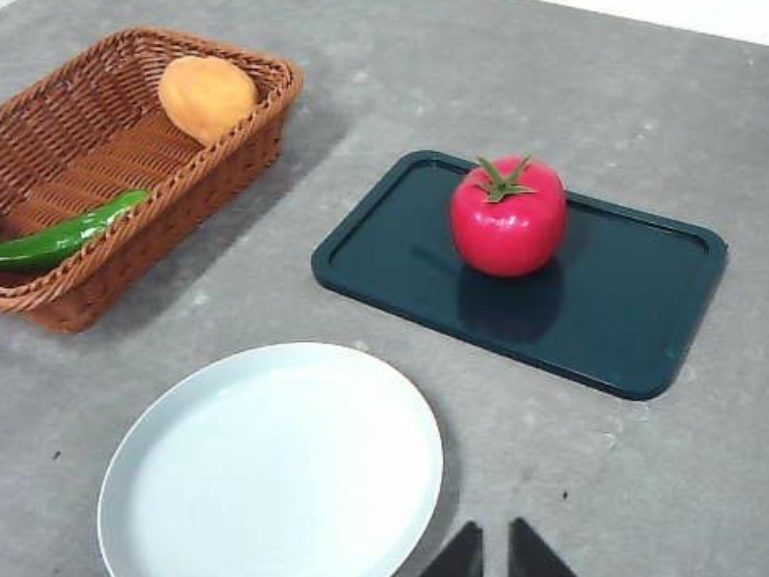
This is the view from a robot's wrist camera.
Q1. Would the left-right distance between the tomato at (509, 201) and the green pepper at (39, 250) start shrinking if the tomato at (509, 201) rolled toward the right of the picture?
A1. no

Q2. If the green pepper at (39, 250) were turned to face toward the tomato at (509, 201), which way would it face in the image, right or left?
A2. right

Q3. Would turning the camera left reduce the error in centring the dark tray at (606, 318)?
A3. no

